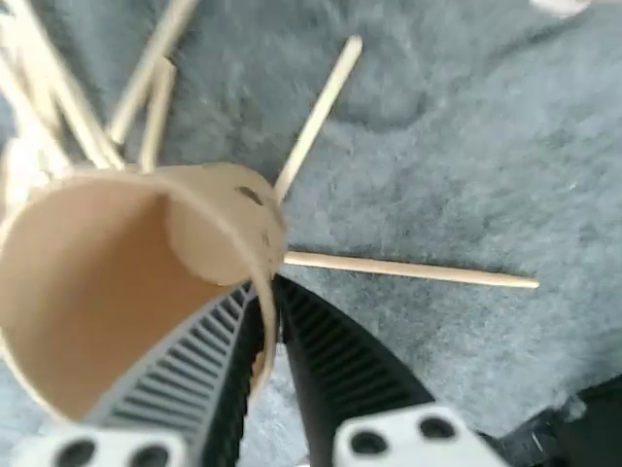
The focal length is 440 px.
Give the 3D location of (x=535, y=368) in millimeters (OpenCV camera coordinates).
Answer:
(128, 76, 243)

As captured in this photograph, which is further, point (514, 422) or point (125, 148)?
point (514, 422)

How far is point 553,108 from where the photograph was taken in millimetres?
171

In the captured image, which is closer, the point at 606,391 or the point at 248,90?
the point at 248,90

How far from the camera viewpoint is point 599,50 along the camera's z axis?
0.159 m

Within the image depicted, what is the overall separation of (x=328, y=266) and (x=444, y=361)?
0.093 m

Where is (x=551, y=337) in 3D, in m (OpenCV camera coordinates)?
(0.130, 0.056, 0.231)

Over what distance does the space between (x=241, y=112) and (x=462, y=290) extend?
0.445 ft

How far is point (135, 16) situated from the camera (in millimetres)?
153

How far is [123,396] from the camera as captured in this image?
0.084 meters

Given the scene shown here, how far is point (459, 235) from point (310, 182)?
73 mm

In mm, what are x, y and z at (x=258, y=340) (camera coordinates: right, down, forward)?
(-11, 29, 115)

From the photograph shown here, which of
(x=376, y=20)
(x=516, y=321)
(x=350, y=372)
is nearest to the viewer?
(x=350, y=372)

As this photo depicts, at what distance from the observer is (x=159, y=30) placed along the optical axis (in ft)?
0.511

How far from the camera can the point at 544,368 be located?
0.797 ft

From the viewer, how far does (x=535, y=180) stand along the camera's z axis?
18.6 cm

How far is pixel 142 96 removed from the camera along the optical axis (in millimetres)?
167

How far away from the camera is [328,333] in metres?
0.104

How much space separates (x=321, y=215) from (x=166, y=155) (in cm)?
6.9

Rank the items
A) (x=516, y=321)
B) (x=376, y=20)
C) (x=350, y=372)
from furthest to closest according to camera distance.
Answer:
(x=516, y=321), (x=376, y=20), (x=350, y=372)

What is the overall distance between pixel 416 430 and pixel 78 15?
0.164 meters

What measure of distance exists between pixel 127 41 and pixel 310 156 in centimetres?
7.8

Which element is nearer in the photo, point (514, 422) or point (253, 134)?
point (253, 134)
